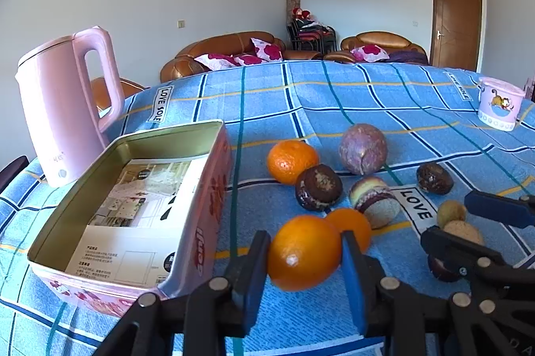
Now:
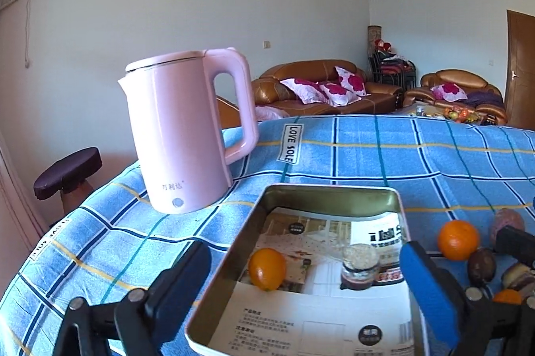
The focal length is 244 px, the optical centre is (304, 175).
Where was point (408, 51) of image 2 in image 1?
[329, 18]
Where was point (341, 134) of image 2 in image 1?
[207, 88]
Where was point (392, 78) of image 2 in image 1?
[311, 44]
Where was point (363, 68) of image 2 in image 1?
[282, 37]
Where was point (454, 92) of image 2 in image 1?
[375, 52]
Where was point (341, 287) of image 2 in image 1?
[161, 218]
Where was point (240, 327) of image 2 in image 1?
[81, 263]
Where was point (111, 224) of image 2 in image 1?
[18, 206]
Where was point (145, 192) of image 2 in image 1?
[44, 174]
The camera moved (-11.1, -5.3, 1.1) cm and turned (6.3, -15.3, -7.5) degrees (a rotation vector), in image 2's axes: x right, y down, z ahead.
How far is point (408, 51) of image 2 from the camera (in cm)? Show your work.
Same point in image 1: (329, 18)
Lens distortion: too large to triangulate
Depth ~ 363.7 cm
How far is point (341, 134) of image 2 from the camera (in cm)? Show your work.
Same point in image 1: (207, 88)
Lens distortion: too large to triangulate
Depth ~ 43.5 cm
